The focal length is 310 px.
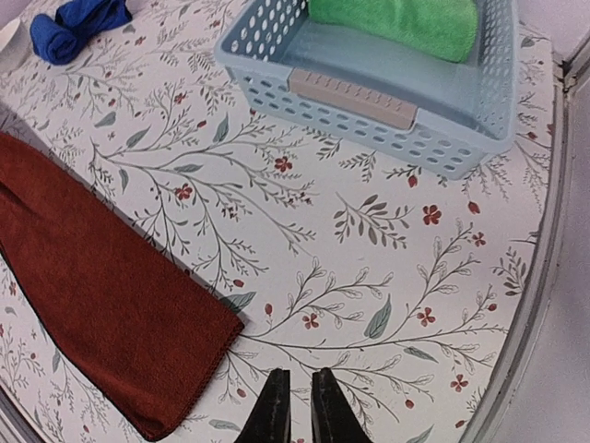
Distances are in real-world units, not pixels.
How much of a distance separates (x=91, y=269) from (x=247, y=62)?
0.229 metres

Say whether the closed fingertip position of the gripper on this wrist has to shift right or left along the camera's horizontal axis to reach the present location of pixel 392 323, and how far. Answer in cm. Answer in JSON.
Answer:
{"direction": "right", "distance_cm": 6.9}

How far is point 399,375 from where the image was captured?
0.674 ft

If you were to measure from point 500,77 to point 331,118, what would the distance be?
0.466ft

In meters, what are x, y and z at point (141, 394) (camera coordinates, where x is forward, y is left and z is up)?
(0.218, 0.132, -0.149)

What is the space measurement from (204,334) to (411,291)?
0.529 ft

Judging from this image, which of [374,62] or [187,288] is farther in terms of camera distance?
[374,62]

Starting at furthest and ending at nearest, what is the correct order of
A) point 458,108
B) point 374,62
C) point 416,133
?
1. point 374,62
2. point 458,108
3. point 416,133

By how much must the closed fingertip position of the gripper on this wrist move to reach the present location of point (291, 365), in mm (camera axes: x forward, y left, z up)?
(124, 5, -56)

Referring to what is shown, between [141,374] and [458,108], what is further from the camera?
[458,108]

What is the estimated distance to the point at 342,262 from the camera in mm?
232

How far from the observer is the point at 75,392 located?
22.7 centimetres

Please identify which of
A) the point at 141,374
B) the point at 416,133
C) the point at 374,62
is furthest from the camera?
the point at 374,62

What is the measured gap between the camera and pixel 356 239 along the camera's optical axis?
23.5cm

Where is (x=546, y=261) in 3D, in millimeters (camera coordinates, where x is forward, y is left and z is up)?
(208, -213, -36)

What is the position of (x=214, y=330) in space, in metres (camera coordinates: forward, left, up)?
(0.225, 0.063, -0.085)

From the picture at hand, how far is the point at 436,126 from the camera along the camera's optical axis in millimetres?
162

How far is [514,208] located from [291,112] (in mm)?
206

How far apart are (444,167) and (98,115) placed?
0.364 m

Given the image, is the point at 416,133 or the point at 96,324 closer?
the point at 416,133

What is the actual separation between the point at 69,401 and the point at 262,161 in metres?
0.311

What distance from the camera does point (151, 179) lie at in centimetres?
27.1

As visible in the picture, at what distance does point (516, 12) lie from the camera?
7.26 inches

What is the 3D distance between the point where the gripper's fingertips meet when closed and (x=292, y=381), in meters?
0.138

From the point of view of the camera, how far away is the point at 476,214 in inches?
8.98

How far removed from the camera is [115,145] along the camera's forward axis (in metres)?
0.287

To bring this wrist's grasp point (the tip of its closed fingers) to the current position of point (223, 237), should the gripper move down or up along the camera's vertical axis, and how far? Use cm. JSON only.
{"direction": "up", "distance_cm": 3.8}
